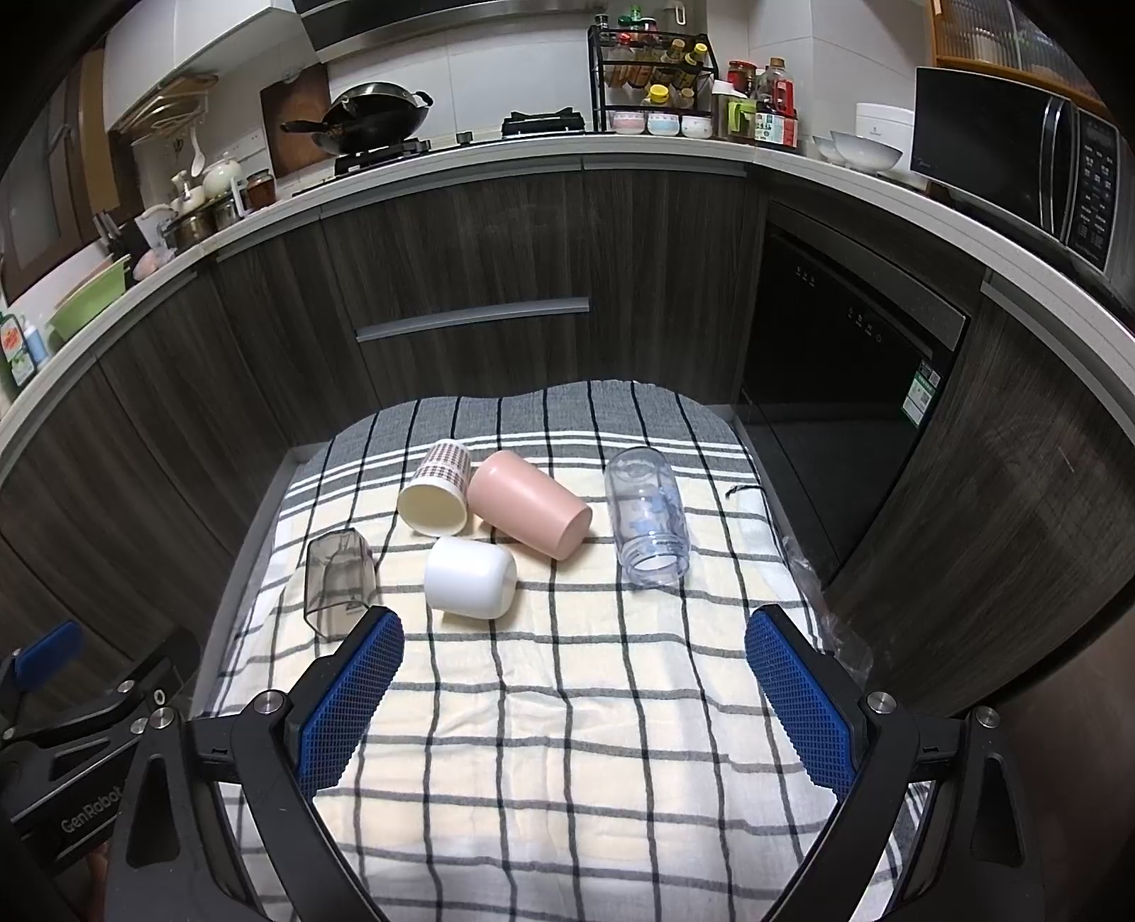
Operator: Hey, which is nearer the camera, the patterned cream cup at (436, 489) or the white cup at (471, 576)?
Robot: The white cup
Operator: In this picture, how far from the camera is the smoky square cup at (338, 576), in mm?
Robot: 384mm
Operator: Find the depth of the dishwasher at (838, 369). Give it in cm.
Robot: 64.1cm
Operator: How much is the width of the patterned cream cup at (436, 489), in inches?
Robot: 2.4in
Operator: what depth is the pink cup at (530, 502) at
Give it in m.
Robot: 0.395m
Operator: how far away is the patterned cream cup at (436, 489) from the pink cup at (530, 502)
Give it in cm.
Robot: 9.4cm
